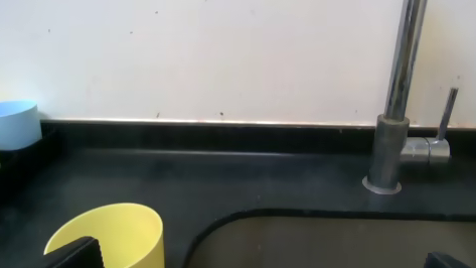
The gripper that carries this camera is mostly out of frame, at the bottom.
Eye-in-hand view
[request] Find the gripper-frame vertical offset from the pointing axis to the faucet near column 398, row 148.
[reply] down by 11 centimeters
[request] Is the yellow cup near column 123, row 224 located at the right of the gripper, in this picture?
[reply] no
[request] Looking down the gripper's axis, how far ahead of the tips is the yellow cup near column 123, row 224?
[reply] 13 centimeters
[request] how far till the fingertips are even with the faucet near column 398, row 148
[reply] 28 centimeters
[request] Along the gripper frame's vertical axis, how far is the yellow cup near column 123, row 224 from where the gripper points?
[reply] down by 10 centimeters
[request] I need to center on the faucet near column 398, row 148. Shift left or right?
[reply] right
